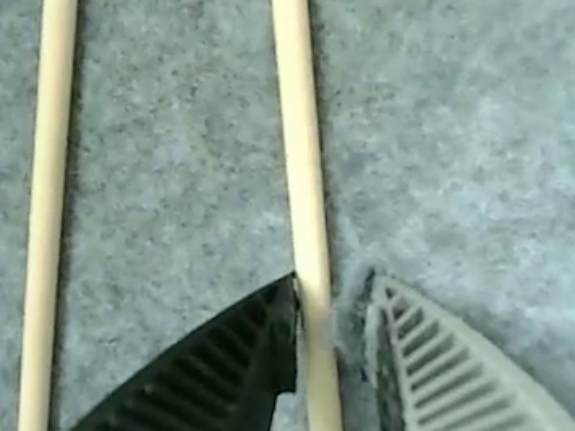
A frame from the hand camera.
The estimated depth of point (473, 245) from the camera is 13 centimeters.
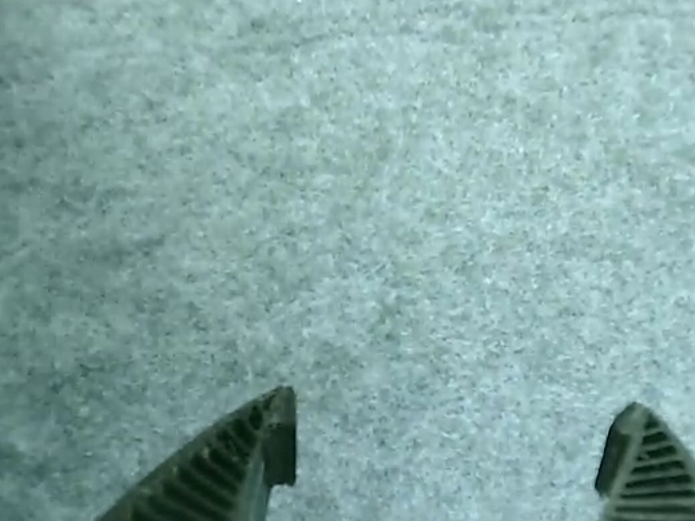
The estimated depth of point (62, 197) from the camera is 17 centimeters.
